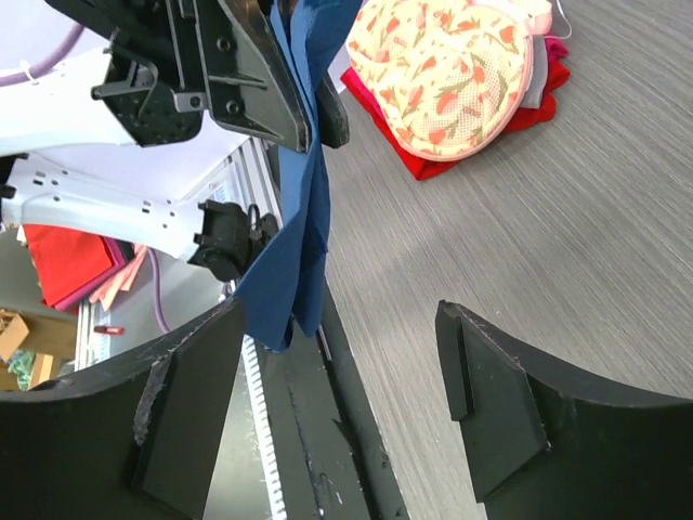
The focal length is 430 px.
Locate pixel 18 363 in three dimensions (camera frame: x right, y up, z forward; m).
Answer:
(-2.196, -0.693, 2.798)

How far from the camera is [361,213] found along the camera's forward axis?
0.59 meters

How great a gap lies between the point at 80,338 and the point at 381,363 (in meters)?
0.75

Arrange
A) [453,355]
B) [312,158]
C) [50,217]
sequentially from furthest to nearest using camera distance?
[50,217], [312,158], [453,355]

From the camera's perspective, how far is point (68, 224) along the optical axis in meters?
0.46

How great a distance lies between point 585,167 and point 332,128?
363mm

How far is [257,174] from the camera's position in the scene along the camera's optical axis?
0.76 m

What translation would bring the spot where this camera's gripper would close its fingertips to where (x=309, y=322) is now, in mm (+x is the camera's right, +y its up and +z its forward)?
(-15, -11, 48)

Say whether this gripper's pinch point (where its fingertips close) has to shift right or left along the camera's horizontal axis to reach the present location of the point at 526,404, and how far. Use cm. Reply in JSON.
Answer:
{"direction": "right", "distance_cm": 3.6}

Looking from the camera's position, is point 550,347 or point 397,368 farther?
point 397,368

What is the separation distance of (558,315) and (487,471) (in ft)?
1.12

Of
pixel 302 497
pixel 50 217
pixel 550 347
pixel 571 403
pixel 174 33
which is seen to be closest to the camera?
pixel 571 403

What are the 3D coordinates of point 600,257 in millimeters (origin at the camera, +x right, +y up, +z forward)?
(238, 2, 398)

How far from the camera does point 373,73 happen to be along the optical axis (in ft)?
1.88

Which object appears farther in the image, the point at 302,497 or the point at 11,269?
the point at 11,269

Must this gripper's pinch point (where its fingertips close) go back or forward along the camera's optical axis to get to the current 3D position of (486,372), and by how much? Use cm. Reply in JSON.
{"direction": "back", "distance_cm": 4.7}

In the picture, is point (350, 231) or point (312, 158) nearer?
point (312, 158)

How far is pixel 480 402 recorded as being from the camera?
0.11m

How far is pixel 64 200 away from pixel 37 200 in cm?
2.3

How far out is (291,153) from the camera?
0.20 metres

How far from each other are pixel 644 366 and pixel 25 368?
139.55 inches

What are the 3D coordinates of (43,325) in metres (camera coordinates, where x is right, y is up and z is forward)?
(-1.714, -0.372, 2.362)

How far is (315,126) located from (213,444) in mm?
121

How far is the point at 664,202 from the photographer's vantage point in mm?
384

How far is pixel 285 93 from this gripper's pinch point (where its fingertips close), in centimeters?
9.2

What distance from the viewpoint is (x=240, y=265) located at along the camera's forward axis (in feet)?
1.82

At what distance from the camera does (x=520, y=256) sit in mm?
441
